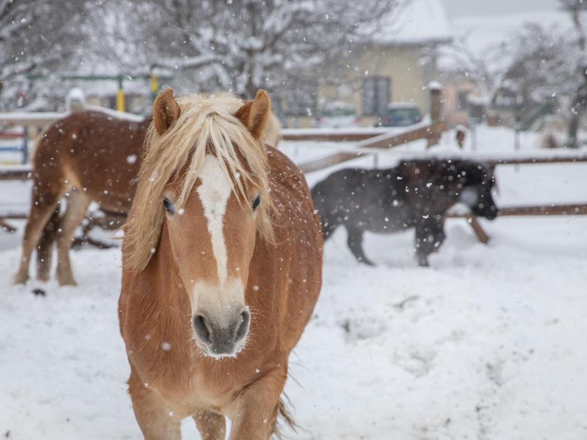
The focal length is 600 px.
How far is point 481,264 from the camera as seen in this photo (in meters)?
6.62

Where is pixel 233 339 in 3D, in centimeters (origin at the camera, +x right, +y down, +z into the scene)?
(-17, 35, 176)

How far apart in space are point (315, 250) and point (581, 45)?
21.7 m

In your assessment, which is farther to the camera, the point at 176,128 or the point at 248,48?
the point at 248,48

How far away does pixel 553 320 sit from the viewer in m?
4.82

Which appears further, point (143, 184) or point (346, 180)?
point (346, 180)

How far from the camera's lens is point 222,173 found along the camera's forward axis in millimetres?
1991

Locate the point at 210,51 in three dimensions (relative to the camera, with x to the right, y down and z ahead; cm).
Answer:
(-129, -264, 940)

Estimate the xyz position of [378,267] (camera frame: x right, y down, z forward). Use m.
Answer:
(0.91, 0.51, 6.40)

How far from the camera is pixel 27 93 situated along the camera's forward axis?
12030 mm

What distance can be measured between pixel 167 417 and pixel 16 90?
11326mm

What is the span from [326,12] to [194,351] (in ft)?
26.1

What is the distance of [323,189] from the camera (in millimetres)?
7059

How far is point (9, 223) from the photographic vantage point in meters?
9.12

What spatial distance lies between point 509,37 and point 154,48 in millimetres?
23243

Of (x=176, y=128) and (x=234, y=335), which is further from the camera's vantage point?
(x=176, y=128)

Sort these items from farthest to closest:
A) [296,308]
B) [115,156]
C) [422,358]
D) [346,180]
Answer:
[346,180]
[115,156]
[422,358]
[296,308]

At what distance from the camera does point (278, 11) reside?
9143 millimetres

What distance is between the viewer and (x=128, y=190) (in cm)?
510

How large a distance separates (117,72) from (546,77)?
19.2 meters

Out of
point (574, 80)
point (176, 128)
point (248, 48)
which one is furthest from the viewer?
point (574, 80)

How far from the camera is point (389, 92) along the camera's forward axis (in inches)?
951

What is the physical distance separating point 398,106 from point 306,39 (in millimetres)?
10003
